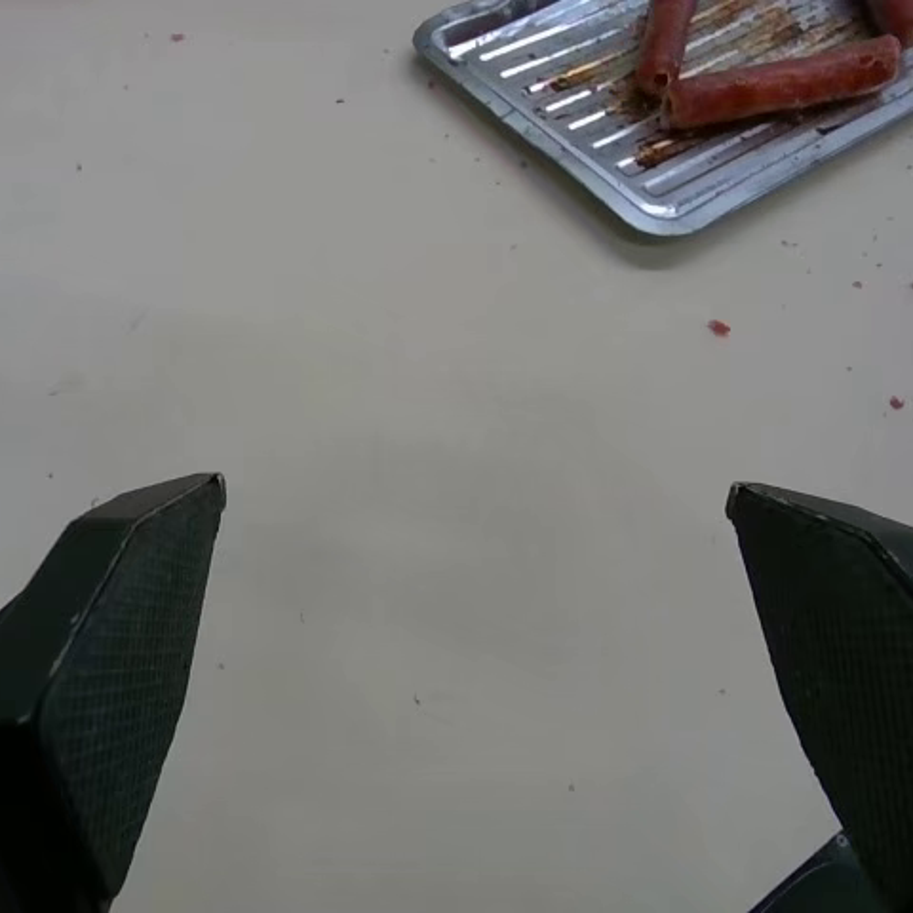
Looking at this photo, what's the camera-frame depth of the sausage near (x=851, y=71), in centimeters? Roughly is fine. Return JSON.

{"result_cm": 25}

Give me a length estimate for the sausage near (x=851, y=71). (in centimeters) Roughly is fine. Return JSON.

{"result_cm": 8}

